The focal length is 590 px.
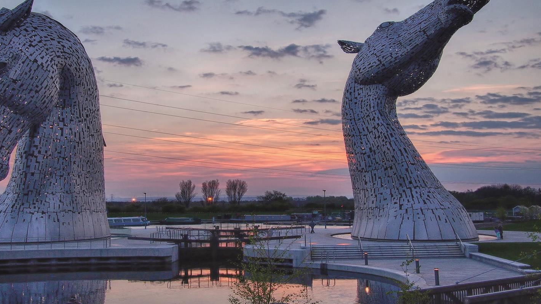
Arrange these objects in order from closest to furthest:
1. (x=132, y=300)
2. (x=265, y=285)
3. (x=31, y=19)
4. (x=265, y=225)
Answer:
(x=265, y=285) → (x=132, y=300) → (x=31, y=19) → (x=265, y=225)

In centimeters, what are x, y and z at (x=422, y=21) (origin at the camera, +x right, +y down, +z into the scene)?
(661, -569, 2580)

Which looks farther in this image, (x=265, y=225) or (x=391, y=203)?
(x=265, y=225)

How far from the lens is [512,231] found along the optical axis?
35333 millimetres

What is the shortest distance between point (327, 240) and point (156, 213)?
54064 millimetres

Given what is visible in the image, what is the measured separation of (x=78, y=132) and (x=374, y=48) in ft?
47.7

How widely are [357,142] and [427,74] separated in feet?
14.8

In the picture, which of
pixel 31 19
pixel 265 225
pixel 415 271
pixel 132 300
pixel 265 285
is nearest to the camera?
pixel 265 285

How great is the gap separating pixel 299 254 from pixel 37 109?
12.2 m

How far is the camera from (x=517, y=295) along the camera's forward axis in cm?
1237

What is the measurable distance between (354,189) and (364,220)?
1779 millimetres

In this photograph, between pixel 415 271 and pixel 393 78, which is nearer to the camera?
pixel 415 271

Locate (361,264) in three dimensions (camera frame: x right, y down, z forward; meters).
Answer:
(3.33, 4.13, 21.77)

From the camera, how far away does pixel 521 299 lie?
12.4 meters

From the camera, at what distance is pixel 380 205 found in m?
27.4

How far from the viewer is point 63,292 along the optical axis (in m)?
17.4

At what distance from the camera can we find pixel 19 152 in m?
26.8

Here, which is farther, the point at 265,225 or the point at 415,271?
the point at 265,225

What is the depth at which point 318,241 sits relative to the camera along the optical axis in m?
27.9

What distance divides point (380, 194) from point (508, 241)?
6.34m

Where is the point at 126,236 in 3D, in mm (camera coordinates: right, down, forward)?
(-8034, 4732, 32382)

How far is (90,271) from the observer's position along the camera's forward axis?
22.0m

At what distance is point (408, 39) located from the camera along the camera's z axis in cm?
2625
